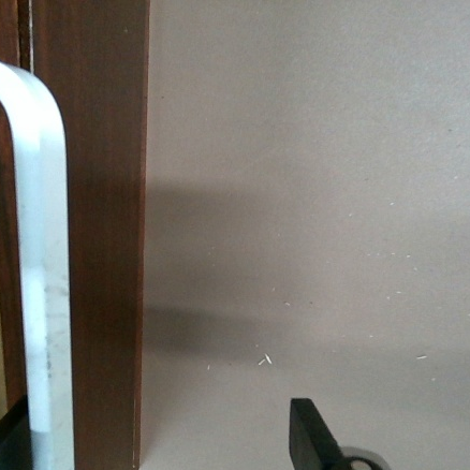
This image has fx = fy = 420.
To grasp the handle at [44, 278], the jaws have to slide left.
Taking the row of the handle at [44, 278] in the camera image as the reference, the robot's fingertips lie below it.
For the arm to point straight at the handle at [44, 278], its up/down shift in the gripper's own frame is 6.3cm up.
